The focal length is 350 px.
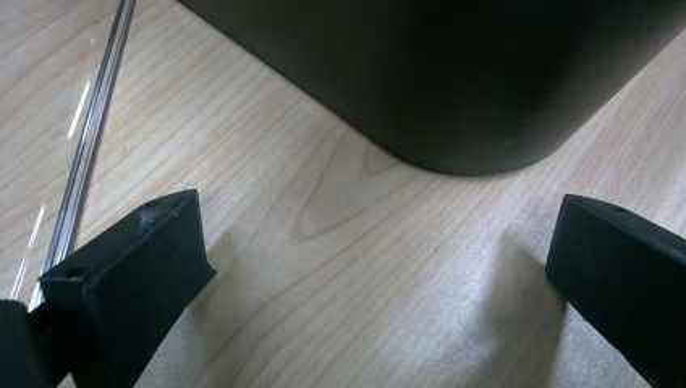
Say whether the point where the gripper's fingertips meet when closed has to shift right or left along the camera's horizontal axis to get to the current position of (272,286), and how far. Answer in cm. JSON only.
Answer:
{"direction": "left", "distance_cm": 2.8}

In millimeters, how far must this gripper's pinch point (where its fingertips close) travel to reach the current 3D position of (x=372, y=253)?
19

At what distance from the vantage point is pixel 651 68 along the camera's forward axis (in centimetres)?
12.6

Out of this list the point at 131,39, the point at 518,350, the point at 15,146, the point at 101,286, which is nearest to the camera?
the point at 101,286

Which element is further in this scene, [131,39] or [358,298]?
[131,39]

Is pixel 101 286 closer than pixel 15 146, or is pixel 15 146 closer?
pixel 101 286

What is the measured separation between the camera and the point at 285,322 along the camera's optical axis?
8.9 centimetres

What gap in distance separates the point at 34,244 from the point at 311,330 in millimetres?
81

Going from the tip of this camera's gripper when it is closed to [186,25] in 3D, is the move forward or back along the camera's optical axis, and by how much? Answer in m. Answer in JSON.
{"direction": "forward", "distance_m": 0.020}

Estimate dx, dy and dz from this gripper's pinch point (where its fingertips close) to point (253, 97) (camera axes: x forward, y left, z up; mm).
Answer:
(6, 40, 40)

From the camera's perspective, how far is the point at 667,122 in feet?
0.381

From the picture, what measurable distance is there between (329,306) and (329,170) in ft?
0.131

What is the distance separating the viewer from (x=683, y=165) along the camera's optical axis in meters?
0.109

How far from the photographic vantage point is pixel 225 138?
0.112m

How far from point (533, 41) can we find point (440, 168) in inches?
1.85

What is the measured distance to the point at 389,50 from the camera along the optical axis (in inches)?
3.06

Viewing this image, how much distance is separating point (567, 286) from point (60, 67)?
17.2 cm

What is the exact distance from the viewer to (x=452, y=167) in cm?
10.2

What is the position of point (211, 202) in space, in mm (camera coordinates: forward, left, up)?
(103, 39, -2)

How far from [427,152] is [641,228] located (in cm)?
5.0

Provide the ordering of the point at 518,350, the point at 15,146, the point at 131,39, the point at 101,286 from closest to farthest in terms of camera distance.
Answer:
1. the point at 101,286
2. the point at 518,350
3. the point at 15,146
4. the point at 131,39

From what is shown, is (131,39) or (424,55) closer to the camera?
(424,55)

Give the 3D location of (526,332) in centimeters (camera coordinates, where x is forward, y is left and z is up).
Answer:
(8.9, -4.7, -3.5)

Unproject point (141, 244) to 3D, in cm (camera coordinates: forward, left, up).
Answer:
(6.2, 3.6, -0.9)

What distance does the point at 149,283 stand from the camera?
0.064 m

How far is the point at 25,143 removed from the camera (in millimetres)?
111

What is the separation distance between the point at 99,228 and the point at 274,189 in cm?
5.0
